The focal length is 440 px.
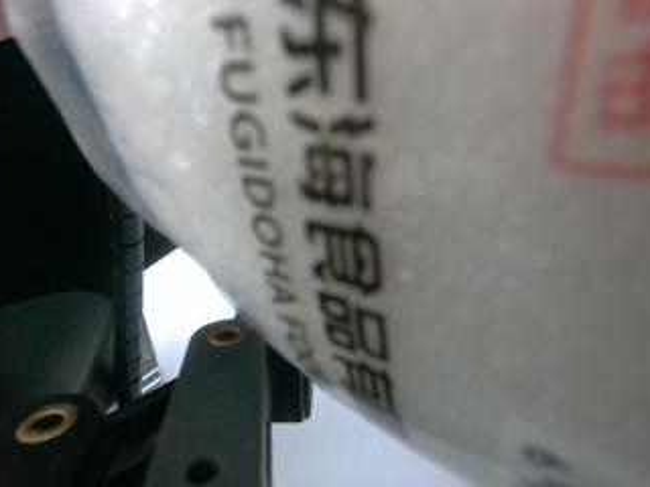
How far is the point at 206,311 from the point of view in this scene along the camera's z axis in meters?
0.311

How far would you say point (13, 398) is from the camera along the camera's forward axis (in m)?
0.174

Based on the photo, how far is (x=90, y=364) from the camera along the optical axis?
0.187 m

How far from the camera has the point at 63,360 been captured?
18.9 centimetres

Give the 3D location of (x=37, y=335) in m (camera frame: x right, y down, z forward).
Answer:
(-0.129, 0.041, 0.203)

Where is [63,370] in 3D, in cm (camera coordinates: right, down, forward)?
(-10.6, 5.2, 18.4)

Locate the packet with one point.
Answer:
[525,234]

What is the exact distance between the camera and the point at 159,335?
1.008 feet

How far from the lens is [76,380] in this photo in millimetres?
180

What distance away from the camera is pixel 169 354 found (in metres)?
0.294

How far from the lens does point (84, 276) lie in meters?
0.227
